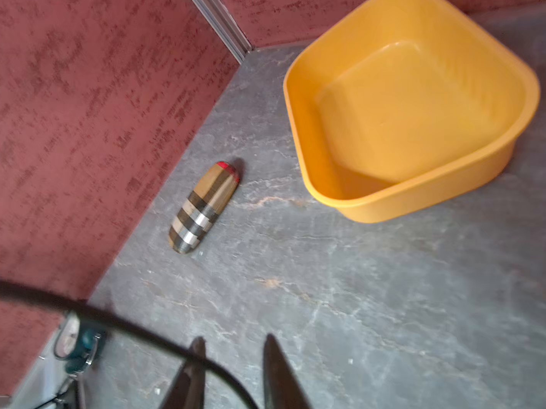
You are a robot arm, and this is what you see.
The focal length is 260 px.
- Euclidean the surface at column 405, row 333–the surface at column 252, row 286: 6.4 inches
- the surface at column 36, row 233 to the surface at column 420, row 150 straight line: 27.2 inches
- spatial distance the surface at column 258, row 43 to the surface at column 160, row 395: 26.9 inches
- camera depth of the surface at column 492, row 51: 8.7 inches
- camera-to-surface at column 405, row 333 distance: 9.0 inches
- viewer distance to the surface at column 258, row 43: 24.7 inches
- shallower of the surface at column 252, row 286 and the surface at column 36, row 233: The surface at column 252, row 286
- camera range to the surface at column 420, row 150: 11.2 inches
